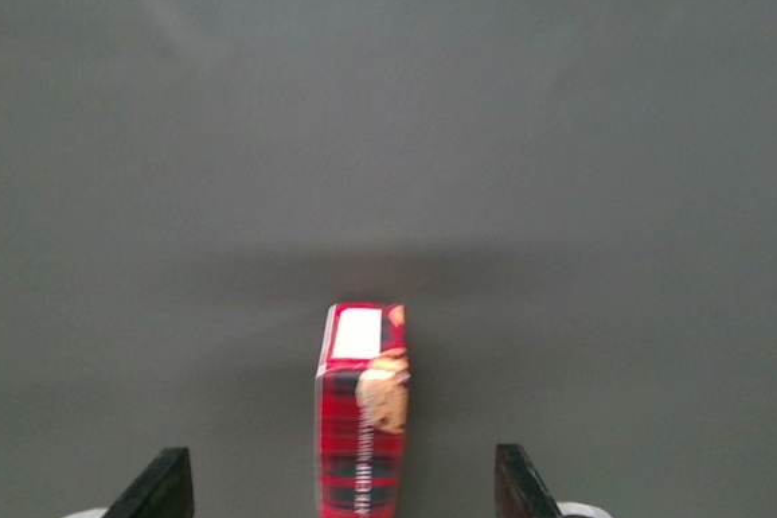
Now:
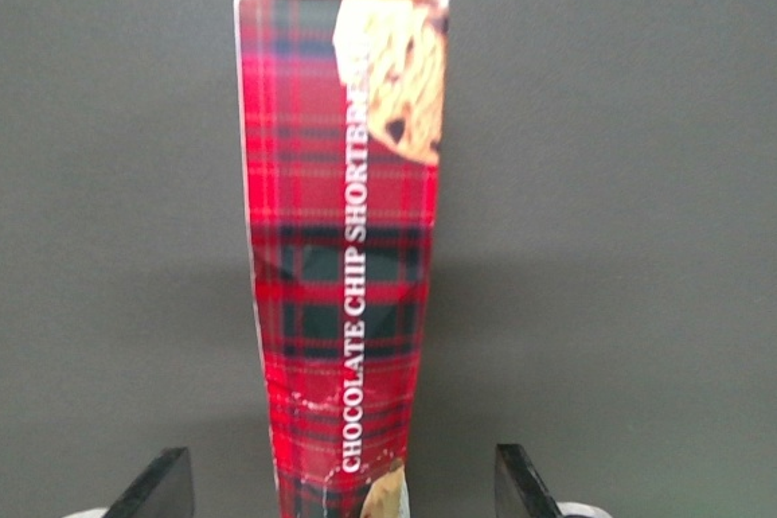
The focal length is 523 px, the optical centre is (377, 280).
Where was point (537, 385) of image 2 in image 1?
[444, 482]
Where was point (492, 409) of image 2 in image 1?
[419, 494]
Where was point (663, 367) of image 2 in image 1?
hidden
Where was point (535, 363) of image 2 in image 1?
[443, 471]
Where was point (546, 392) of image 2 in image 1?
[449, 485]
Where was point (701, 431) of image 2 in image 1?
hidden
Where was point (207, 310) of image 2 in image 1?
[265, 441]
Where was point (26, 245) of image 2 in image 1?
[173, 408]
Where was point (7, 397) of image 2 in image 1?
hidden
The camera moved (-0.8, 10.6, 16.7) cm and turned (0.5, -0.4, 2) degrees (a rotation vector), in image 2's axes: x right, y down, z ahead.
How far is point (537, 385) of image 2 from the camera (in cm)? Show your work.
Same point in image 1: (444, 482)
Lens distortion: small
Corrected for the turn = (444, 482) rotated by (-0.5, 0.4, -2) degrees = (455, 485)
Shift in y = 485 - 385 = 100 px
Pixels from centre = 485 - 280 = 205 px
Depth = (focal length × move down - pixels from centre × move ahead) / shift = (523 × 10.6 - 205 × 16.7) / 100 = (5543.8 - 3423.5) / 100 = 2120.3 / 100 = 21.2 cm
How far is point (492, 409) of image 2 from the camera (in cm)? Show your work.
Same point in image 1: (419, 494)
Lens distortion: small
Corrected for the turn = (419, 494) rotated by (-0.5, 0.4, -2) degrees = (430, 498)
Shift in y = 498 - 409 = 89 px
Pixels from centre = 498 - 280 = 218 px
Depth = (focal length × move down - pixels from centre × move ahead) / shift = (523 × 10.6 - 218 × 16.7) / 89 = (5543.8 - 3640.6) / 89 = 1903.2 / 89 = 21.4 cm
